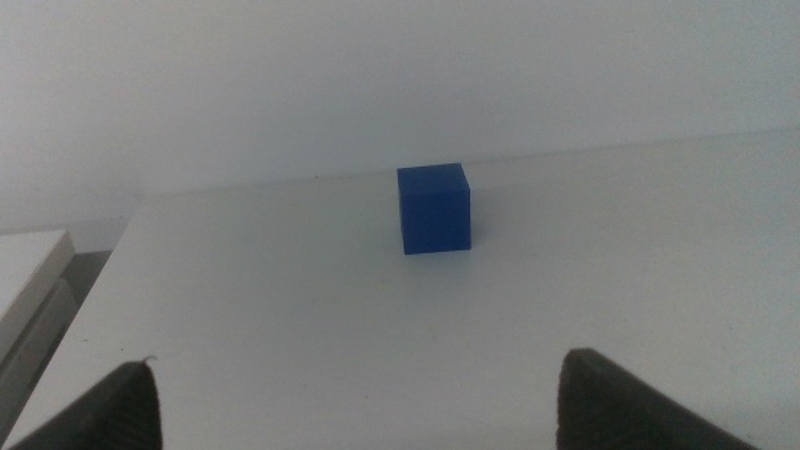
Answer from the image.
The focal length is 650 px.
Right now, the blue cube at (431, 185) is 384 mm from the gripper tips.
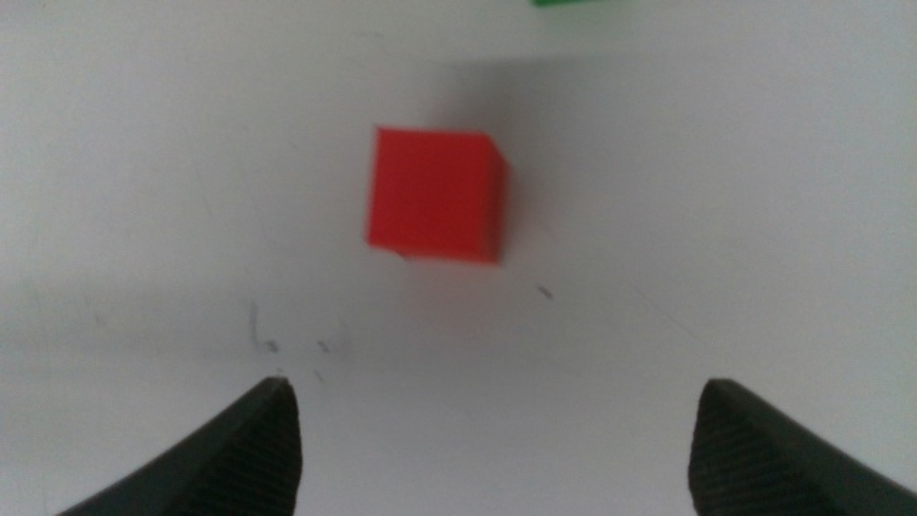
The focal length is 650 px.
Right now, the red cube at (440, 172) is 158 mm from the gripper tips.
